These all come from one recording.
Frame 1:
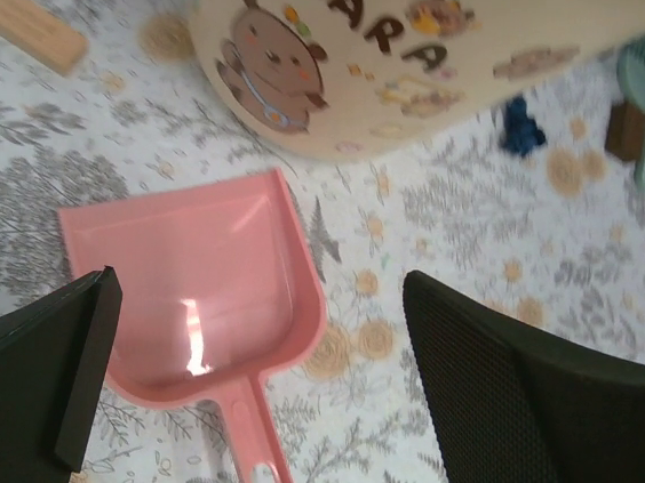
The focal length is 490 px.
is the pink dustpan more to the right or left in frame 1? left
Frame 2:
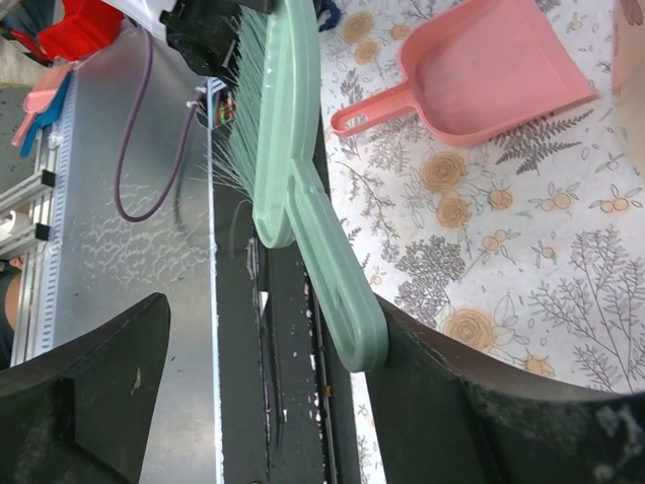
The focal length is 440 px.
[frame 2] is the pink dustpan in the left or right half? right
